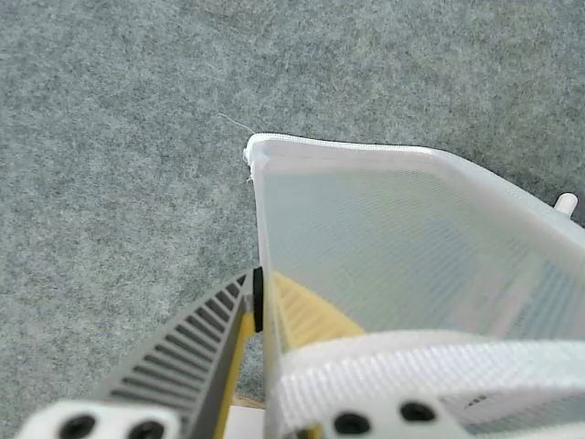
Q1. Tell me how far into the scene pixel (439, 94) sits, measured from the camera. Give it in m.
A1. I'd say 0.261 meters.

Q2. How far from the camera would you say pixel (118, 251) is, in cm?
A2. 25.1 centimeters, roughly.

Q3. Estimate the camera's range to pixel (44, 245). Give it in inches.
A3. The depth is 9.7 inches.

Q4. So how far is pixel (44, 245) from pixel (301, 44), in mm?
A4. Around 194 millimeters, point to point.

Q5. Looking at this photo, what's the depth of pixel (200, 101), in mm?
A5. That's 248 millimeters.

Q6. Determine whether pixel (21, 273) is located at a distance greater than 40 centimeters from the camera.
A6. No.

